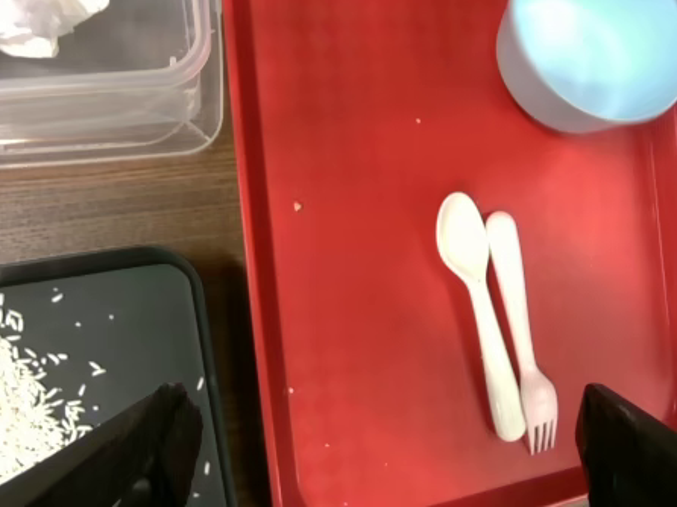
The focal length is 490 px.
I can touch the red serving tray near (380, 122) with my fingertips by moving 0.5 cm to the left, 0.3 cm up and 22.4 cm forward.
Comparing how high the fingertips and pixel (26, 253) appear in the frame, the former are lower.
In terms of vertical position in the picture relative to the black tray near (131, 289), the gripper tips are further down.
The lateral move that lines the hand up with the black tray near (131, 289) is 13.4 cm to the left.
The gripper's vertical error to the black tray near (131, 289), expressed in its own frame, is 6.5 cm down.
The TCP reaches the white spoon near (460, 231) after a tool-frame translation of 4.3 cm to the right, 5.6 cm down and 19.7 cm forward.
